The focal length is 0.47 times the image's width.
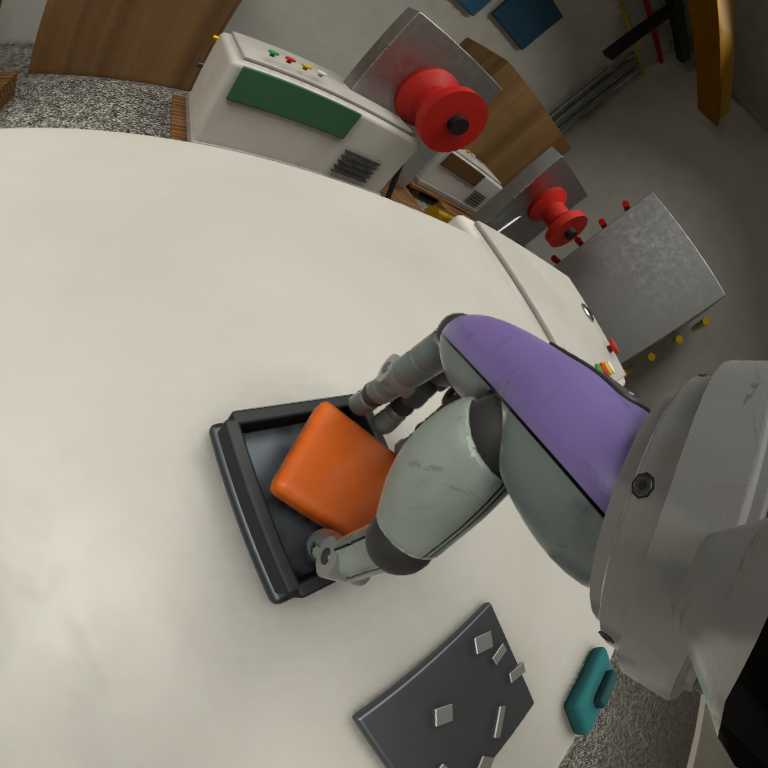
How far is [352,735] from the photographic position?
0.426ft

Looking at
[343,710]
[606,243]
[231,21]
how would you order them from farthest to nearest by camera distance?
[606,243] > [231,21] > [343,710]

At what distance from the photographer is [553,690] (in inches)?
8.93

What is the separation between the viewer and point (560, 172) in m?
2.38

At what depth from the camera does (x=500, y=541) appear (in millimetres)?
283

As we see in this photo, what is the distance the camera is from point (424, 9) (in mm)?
2188

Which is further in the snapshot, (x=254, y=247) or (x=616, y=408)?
(x=254, y=247)

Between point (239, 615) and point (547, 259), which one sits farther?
point (547, 259)

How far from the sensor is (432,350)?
0.14 m

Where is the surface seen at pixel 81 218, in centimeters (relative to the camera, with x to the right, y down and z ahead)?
(-21.5, -11.8, 17.1)

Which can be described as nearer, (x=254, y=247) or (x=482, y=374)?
(x=482, y=374)

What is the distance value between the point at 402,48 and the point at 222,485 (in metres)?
2.21

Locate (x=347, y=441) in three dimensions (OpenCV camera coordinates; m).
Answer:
(-0.019, 0.030, 0.183)

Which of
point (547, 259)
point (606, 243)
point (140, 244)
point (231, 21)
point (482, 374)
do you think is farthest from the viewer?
point (547, 259)

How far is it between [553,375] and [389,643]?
192 mm

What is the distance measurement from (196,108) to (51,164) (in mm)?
1696

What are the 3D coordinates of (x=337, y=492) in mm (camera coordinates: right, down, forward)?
(-22, 51, 164)

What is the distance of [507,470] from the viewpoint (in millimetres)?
72

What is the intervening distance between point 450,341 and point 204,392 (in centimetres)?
14.6

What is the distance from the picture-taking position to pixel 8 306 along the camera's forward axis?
0.12m

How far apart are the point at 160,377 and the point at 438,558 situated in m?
0.22

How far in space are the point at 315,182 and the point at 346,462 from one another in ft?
1.19

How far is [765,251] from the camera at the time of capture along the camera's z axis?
2.65 m
